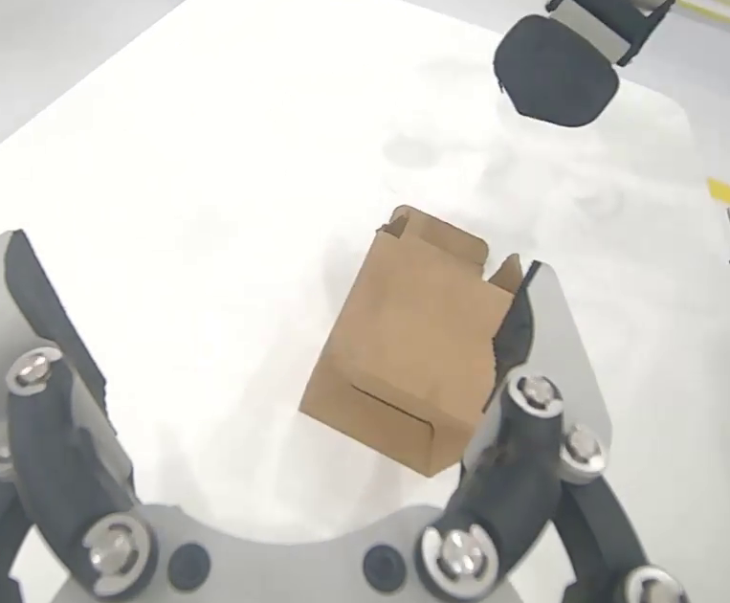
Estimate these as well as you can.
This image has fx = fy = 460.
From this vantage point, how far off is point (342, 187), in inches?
The depth is 14.6 in.
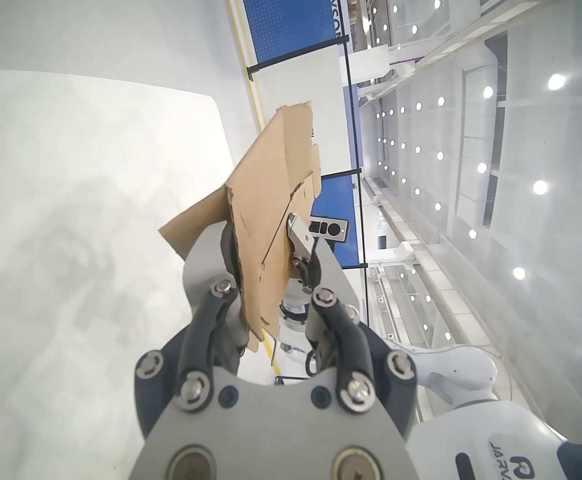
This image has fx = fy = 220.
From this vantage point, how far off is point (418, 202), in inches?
The depth is 216.0 in.
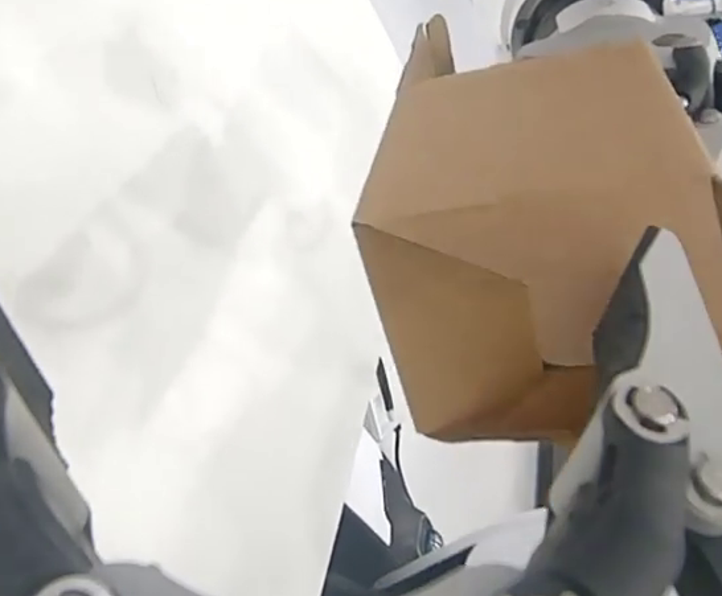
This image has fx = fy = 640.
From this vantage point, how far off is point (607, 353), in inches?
The depth is 4.2 in.
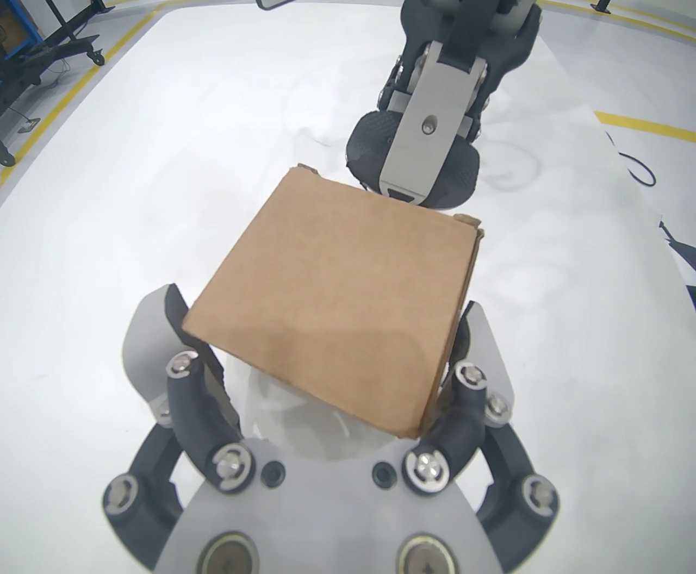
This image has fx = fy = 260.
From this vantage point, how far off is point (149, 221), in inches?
The depth is 8.1 in.
